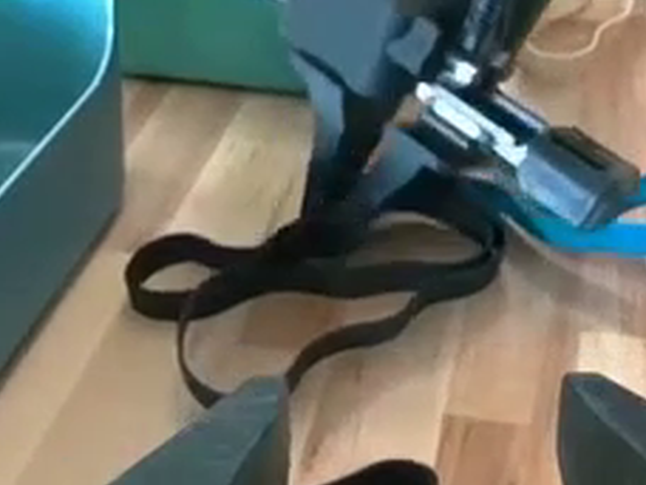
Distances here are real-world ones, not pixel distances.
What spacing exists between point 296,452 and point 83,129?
148 millimetres

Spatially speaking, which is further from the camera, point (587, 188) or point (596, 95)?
point (596, 95)

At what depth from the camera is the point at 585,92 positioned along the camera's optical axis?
1.550 feet

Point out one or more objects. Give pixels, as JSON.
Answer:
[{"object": "black rubber band", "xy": [290, 282]}]

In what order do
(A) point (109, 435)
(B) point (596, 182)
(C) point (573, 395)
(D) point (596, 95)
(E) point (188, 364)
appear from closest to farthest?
(C) point (573, 395), (B) point (596, 182), (A) point (109, 435), (E) point (188, 364), (D) point (596, 95)

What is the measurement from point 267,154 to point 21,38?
0.405 feet

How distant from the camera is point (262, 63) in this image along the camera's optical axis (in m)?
0.471

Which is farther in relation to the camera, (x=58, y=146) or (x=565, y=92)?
(x=565, y=92)

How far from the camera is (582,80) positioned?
0.480 metres

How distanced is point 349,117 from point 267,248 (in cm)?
6.2

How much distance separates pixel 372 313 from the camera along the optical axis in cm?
35.4

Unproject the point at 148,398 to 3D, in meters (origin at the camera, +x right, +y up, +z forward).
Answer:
(-0.062, -0.056, 0.329)

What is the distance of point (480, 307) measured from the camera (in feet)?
1.158

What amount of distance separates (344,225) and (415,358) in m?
0.065

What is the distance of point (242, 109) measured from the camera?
47.9 centimetres

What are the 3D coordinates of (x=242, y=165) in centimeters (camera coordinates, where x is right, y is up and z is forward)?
(-3.8, 3.6, 44.0)

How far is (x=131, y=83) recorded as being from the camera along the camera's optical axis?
508 millimetres

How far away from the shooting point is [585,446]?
0.096 meters
